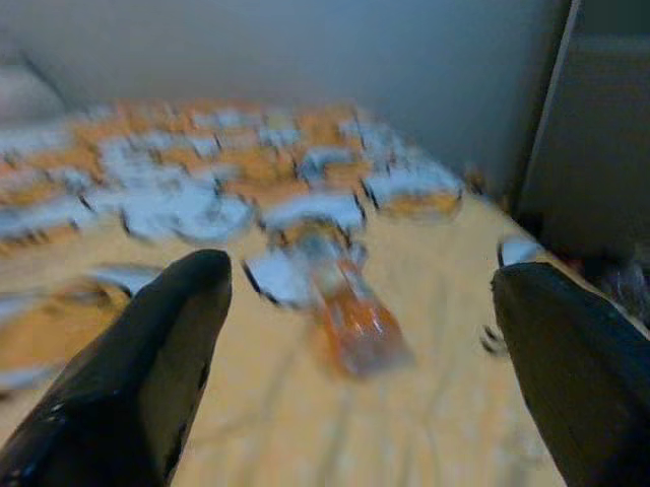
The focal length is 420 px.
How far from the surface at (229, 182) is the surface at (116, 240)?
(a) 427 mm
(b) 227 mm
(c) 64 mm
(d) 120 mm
(b)
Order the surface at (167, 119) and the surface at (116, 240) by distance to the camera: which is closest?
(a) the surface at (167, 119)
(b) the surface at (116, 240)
(b)
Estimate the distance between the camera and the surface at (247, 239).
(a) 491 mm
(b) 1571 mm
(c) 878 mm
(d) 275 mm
(a)
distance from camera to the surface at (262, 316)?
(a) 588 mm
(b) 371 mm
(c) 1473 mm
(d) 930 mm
(b)
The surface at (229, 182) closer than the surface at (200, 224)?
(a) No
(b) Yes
(a)
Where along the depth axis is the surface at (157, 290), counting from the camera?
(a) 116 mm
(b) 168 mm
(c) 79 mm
(c)
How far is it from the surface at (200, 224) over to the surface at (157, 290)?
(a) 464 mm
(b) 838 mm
(a)
